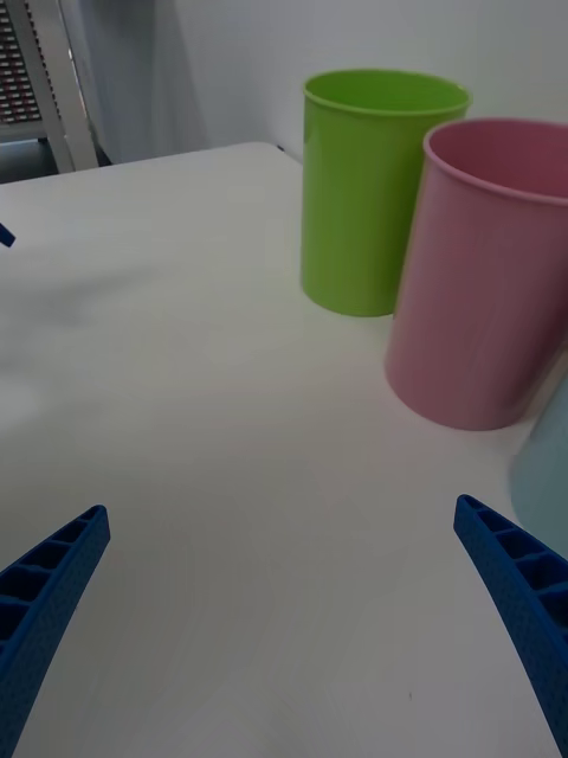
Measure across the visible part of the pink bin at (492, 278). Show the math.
Actual span ≈ 26.5 cm
Edge pixels: (462, 429), (517, 120)
Apparent span = √((517 − 462)² + (429 − 120)²) = 314 px
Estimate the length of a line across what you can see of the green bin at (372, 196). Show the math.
Actual span ≈ 26.5 cm
Edge pixels: (383, 316), (387, 70)
Apparent span = √((387 − 383)² + (316 − 70)²) = 246 px
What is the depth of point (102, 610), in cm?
31.9
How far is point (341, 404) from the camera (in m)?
0.455
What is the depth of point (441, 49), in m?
0.555
